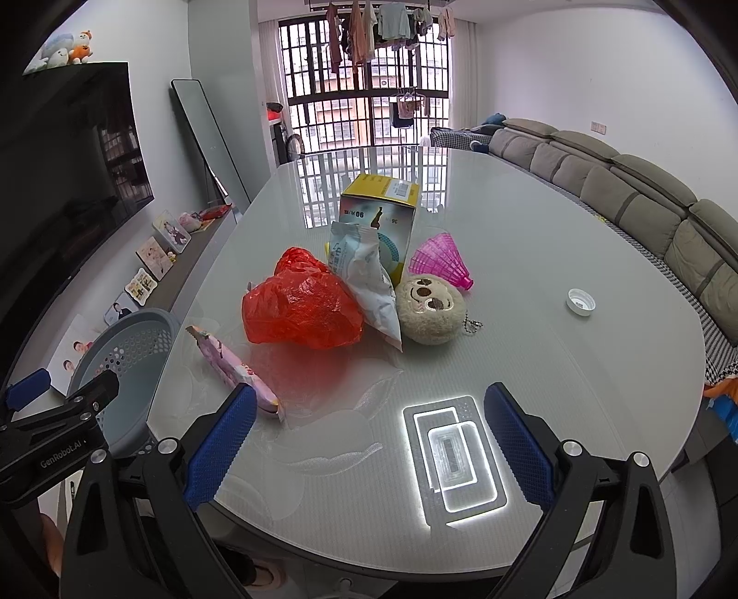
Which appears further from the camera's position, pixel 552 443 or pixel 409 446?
pixel 409 446

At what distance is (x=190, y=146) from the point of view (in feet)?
4.951

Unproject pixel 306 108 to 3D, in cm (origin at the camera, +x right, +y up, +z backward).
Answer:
(-88.1, 282.4, -305.1)

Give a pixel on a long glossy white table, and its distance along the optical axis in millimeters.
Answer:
[530, 257], 367 millimeters

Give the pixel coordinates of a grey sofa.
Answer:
(645, 212)

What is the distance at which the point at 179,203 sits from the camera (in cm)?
141.5

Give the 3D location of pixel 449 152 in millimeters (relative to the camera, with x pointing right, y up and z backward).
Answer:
(311, 635, -954)

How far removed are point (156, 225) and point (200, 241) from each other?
0.949ft

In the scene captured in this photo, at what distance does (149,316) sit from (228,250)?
0.179m

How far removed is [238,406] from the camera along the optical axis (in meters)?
0.094

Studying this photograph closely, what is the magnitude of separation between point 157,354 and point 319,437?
408 millimetres

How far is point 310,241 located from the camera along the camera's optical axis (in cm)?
42.5

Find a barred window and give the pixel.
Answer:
(365,92)

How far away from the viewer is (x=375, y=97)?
3.093 metres

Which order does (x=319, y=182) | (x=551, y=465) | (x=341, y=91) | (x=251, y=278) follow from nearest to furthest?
(x=551, y=465) < (x=251, y=278) < (x=319, y=182) < (x=341, y=91)

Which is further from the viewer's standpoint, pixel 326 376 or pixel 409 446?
pixel 326 376

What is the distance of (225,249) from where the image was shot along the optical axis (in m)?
0.436

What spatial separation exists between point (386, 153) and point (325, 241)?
71.5 cm

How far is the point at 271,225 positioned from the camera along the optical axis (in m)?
0.490

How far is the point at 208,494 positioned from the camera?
0.063 m
